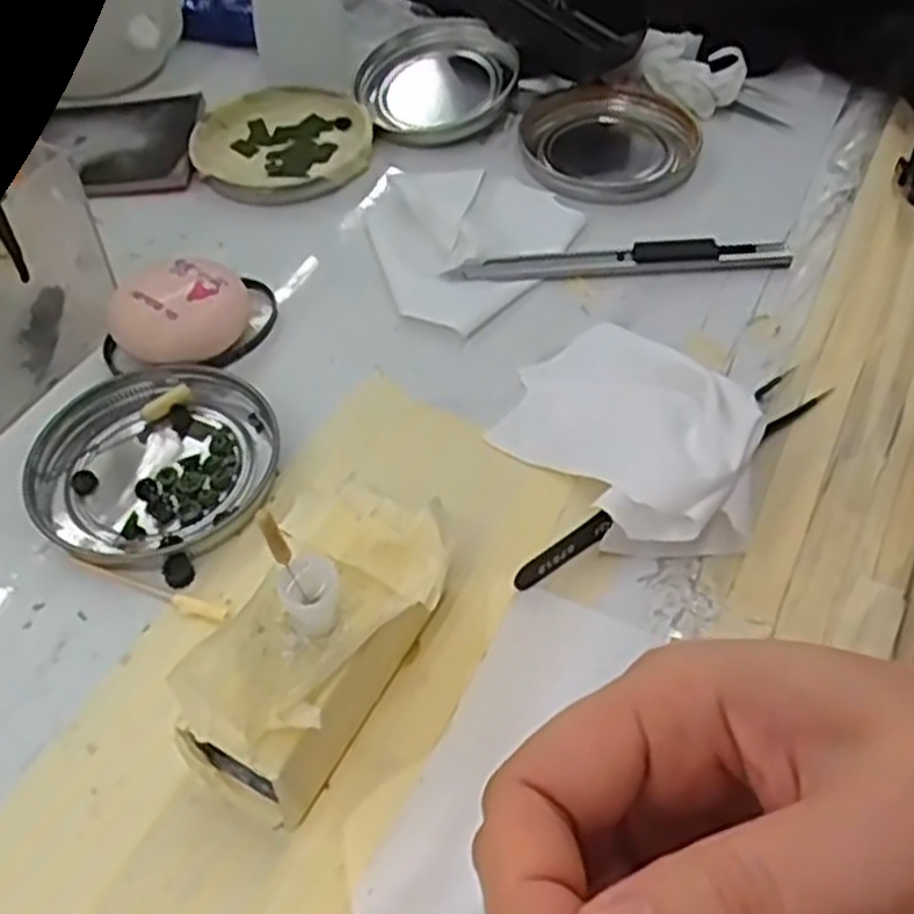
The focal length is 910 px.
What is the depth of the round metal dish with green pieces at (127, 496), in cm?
29.9
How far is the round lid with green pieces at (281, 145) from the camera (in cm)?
41.2
